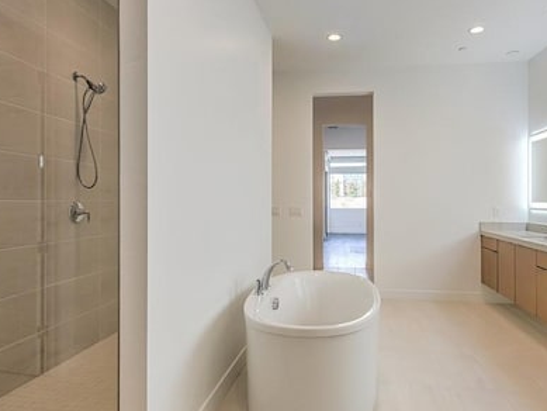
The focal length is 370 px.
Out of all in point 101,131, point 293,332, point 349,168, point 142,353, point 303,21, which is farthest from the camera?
point 349,168

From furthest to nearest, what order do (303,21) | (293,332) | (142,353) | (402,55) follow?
(402,55) → (303,21) → (293,332) → (142,353)

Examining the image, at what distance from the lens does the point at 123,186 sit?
138cm

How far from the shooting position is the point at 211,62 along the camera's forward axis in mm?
2002

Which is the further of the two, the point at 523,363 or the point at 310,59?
the point at 310,59

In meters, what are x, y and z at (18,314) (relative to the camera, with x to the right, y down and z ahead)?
(-1.46, 0.63, 2.20)

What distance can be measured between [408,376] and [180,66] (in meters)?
2.25

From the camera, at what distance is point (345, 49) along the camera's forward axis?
3.70m

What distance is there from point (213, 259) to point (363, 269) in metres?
4.34

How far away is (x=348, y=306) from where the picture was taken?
260 cm

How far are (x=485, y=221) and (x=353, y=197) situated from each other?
7.26 meters

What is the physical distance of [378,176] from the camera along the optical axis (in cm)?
419

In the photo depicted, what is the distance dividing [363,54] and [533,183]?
7.50 feet

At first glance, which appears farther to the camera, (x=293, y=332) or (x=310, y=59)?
(x=310, y=59)

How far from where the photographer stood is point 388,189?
4.18 m

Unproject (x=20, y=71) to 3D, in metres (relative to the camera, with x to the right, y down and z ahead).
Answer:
(-1.45, -0.77, 2.19)

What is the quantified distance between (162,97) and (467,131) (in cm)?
368

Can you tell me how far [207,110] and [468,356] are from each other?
248 cm

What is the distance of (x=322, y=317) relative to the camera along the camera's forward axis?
274 cm

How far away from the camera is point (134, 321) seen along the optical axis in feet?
4.48

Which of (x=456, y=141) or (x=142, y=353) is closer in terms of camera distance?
(x=142, y=353)

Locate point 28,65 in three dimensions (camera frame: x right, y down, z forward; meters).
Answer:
(-1.42, -0.82, 2.23)

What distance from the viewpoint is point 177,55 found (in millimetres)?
1599
